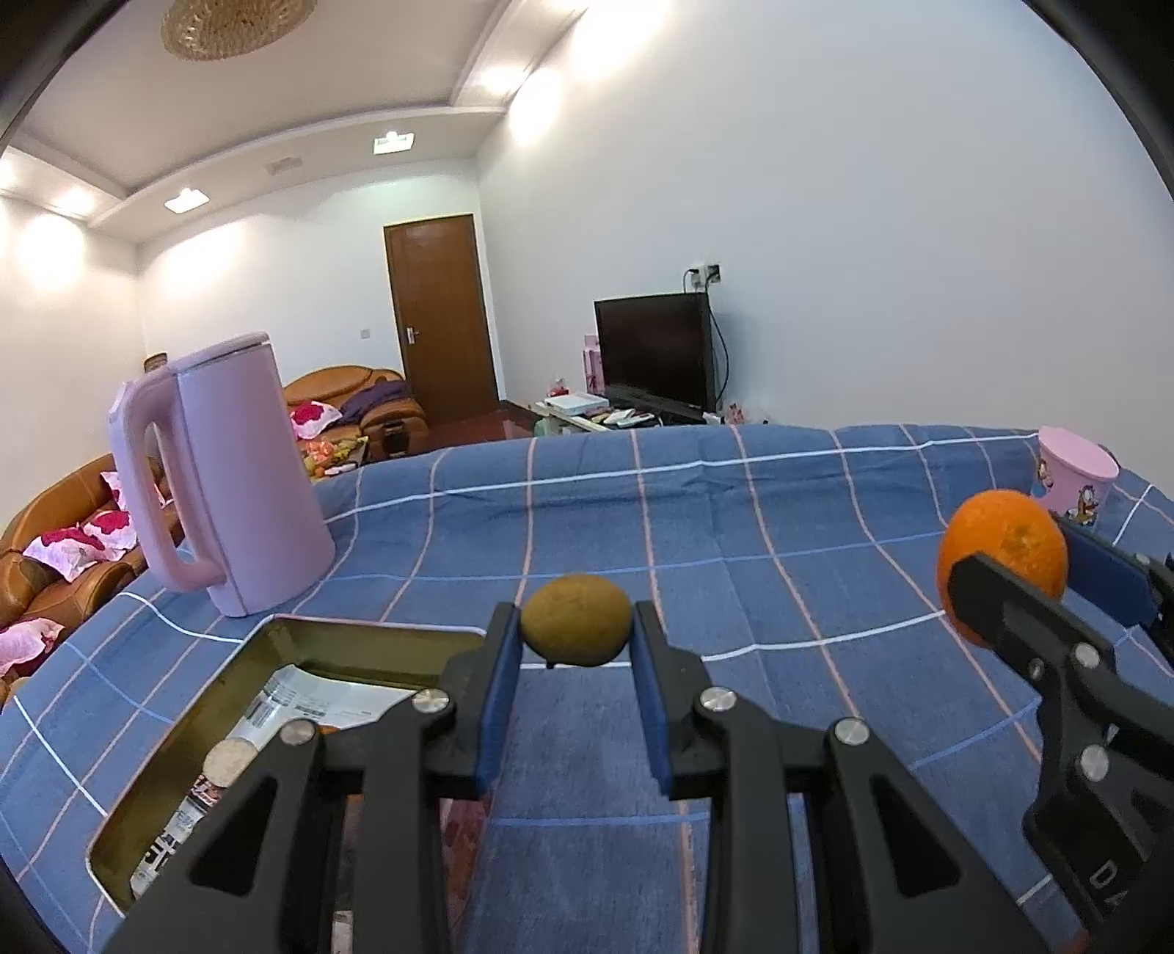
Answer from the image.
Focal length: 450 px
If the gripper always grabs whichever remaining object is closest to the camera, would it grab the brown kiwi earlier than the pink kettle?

Yes.

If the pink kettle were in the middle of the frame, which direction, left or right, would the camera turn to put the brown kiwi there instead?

Right.

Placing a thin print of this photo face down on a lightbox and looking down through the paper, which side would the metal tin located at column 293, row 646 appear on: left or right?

Right.

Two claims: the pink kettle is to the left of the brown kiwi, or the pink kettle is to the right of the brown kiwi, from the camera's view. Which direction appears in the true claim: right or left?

Left.

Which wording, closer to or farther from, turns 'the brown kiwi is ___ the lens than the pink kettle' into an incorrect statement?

Farther from.

